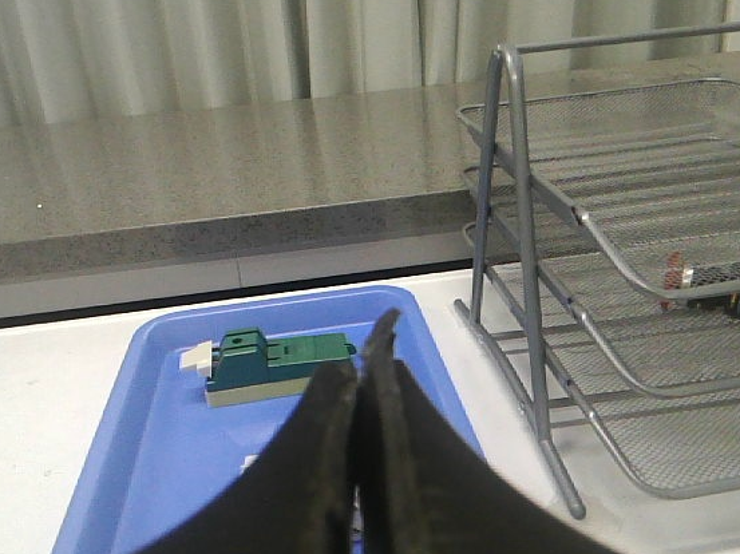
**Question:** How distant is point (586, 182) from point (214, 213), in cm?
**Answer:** 37.1 centimeters

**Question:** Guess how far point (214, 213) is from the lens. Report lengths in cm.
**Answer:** 68.7 centimeters

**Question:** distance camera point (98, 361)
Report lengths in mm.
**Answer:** 622 millimeters

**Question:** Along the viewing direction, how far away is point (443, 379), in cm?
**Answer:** 50.4 centimeters

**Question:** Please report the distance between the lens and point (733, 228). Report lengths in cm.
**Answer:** 44.8 centimeters

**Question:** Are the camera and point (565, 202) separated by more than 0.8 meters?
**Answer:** no

